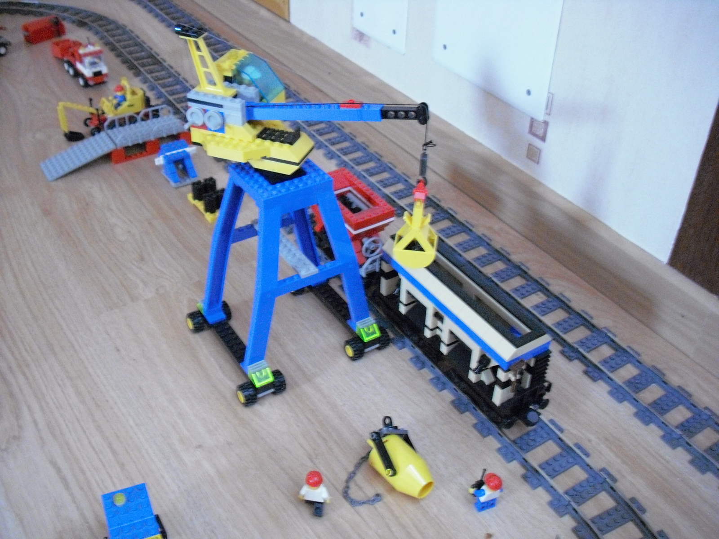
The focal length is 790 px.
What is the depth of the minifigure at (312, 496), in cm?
63.6
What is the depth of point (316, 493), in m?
0.63
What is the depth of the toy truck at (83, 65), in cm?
126.1
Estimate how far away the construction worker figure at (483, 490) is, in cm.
64.1
